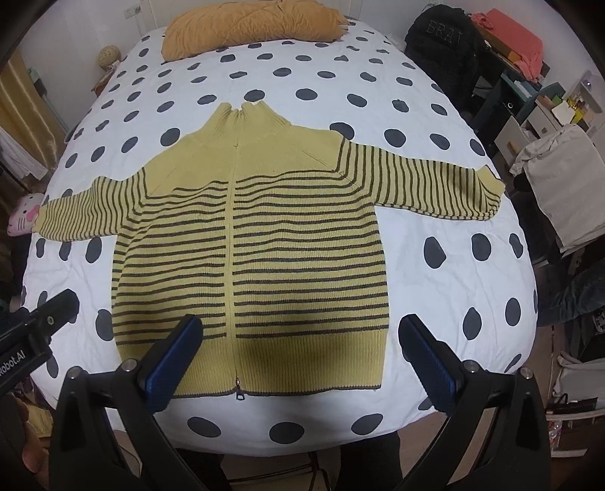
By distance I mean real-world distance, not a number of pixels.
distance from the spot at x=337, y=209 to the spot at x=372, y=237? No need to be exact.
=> Taking depth into account, the spot at x=337, y=209 and the spot at x=372, y=237 are 8cm apart.
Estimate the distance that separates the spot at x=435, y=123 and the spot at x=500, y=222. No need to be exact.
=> The distance of the spot at x=435, y=123 from the spot at x=500, y=222 is about 33cm.
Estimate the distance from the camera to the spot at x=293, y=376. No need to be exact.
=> In this image, the depth of the spot at x=293, y=376 is roughly 31cm.
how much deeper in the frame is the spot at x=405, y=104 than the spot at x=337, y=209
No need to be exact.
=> From the viewpoint, the spot at x=405, y=104 is farther than the spot at x=337, y=209 by approximately 15cm.
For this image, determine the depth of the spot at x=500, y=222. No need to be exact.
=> In this image, the depth of the spot at x=500, y=222 is roughly 40cm.
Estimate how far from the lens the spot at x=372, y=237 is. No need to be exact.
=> The camera is separated from the spot at x=372, y=237 by 38cm.
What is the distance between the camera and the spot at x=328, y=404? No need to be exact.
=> Judging by eye, the spot at x=328, y=404 is 30cm from the camera.
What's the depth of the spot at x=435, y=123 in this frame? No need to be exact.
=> The distance from the camera to the spot at x=435, y=123 is 52cm.
